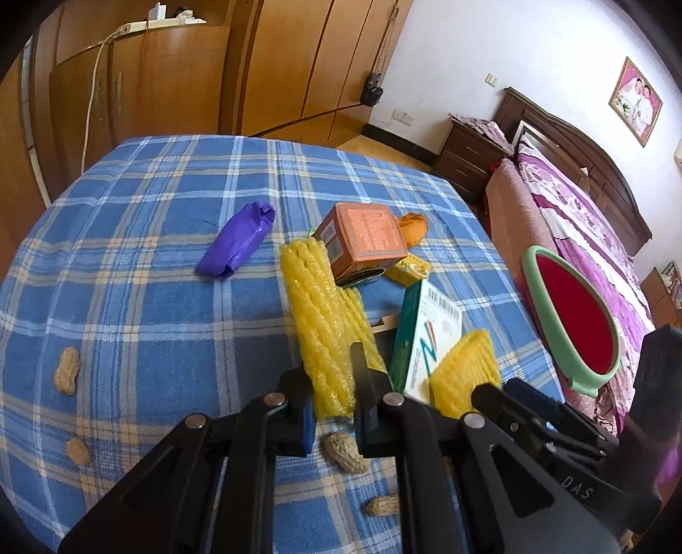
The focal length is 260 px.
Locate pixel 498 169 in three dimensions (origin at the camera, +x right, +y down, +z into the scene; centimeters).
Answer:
(106.6, -74.7, 139.0)

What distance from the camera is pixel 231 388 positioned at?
134 mm

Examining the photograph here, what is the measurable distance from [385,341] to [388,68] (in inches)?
87.25

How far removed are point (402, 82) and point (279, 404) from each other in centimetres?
226.5

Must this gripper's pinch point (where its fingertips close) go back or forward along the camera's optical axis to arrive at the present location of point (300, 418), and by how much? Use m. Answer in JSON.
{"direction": "back", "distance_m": 0.062}

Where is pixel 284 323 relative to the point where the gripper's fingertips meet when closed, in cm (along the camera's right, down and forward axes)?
(-3.5, -0.8, 4.0)

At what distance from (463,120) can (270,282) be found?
6.358 feet

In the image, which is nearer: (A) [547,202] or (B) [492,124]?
(A) [547,202]

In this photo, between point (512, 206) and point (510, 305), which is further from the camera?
point (512, 206)

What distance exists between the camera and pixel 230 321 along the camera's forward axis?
0.160 metres

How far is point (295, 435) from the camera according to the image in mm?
63

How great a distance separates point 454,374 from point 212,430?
135mm

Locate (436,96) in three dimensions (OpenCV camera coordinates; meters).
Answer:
(0.768, -1.435, 1.553)

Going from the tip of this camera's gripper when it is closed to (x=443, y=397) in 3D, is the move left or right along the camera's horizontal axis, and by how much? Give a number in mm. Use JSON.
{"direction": "right", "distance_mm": 61}

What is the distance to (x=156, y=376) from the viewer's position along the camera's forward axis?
12.2 centimetres

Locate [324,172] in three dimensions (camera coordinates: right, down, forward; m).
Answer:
(-0.016, -0.139, 0.311)

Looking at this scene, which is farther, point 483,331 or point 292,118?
point 292,118

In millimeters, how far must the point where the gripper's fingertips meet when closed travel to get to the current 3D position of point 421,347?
52

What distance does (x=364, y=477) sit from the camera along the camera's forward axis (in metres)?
0.119

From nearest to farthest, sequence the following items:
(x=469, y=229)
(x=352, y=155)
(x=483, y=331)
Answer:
1. (x=483, y=331)
2. (x=469, y=229)
3. (x=352, y=155)

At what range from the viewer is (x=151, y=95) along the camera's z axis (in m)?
0.409

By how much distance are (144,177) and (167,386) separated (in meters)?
0.241

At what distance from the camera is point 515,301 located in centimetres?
25.7

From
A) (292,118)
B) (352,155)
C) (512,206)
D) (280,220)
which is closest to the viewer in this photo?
(280,220)

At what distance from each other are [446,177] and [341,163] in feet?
5.417

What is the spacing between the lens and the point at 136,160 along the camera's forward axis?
24.0cm

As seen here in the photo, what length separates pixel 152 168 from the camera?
0.775 ft
